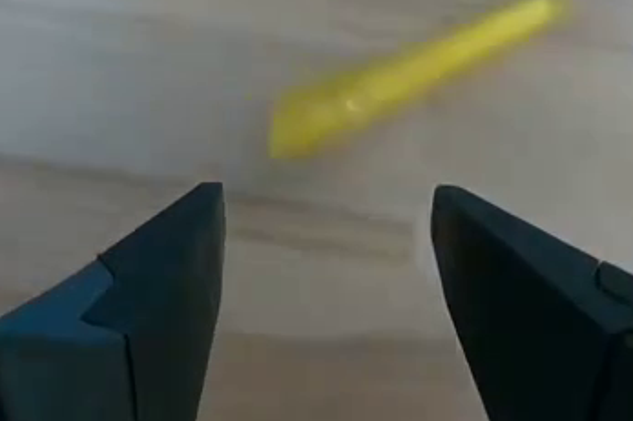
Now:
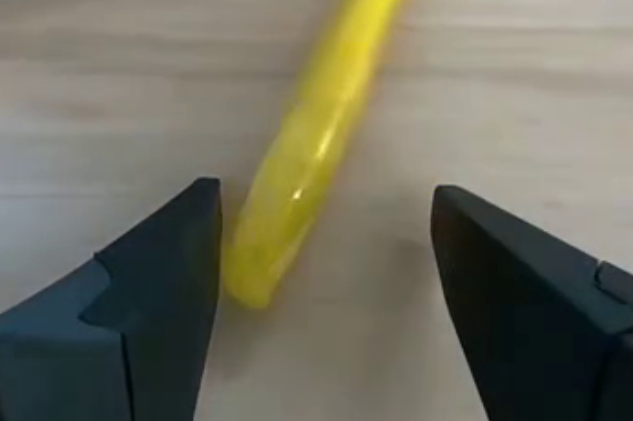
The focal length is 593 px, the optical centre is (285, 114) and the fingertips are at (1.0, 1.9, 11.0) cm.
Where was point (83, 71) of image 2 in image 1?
[374, 6]
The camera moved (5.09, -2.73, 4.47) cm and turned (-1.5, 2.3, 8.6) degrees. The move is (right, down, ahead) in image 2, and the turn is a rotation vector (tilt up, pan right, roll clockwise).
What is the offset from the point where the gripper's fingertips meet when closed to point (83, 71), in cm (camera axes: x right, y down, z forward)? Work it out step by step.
Match in image 1: (374, 6)
Lens distortion: small
Without the rotation = (374, 6) rotated by (1.5, -2.3, -8.6) degrees = (332, -20)
Shift in x = 332 − 83 = 249 px
Pixels from centre = 332 − 285 = 47 px
Depth = (focal length × move right − pixels from centre × move ahead) ÷ shift = (593 × 5.09 − 47 × 4.47) ÷ 249 = (3018.37 − 210.09) ÷ 249 = 2808.28 ÷ 249 = 11.3 cm
Right of the camera = (x − centre x) × depth ÷ focal length = (83 − 285) × 11.3 ÷ 593 = -3.8 cm
Down from the camera = (y − centre y) × depth ÷ focal length = (71 − 114) × 11.3 ÷ 593 = -0.8 cm
From the fingertips = (right, down, depth) − fingertips = (-3.8, -0.8, 11.3) − (1.0, 1.9, 11.0) = (-4.8, -2.7, 0.3) cm
Between the fingers? no
